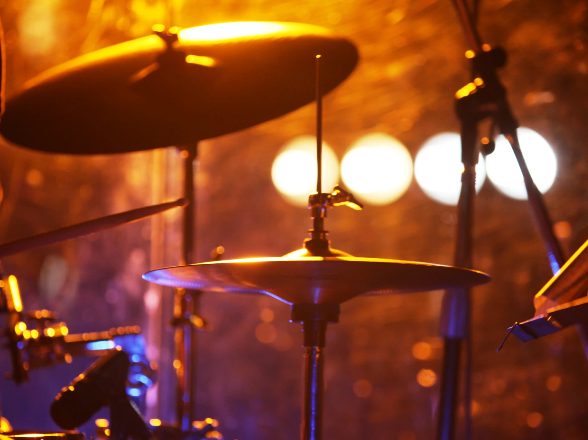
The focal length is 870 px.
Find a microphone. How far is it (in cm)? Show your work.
Position in the image: (91, 390)
Endpoints: (55, 422), (128, 356)
Apparent size = √((128 - 55)² + (422 - 356)²) = 98 px
True size ≈ 11.0 cm
Depth = focal length × true size / apparent size = 870 × 11.0 / 98 = 97.7 cm
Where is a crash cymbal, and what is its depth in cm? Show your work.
Position in the image: (176, 88)
Endpoints: (2, 125), (354, 50)
Apparent size = √((354 - 2)² + (125 - 50)²) = 360 px
True size ≈ 48.2 cm
Depth = focal length × true size / apparent size = 870 × 48.2 / 360 = 116.5 cm
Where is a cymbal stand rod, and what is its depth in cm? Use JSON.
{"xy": [185, 308], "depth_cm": 124.9}
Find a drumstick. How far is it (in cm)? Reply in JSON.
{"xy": [81, 230], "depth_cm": 93.4}
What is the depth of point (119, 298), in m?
1.72
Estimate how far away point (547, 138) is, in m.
1.47
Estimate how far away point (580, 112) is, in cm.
142.2
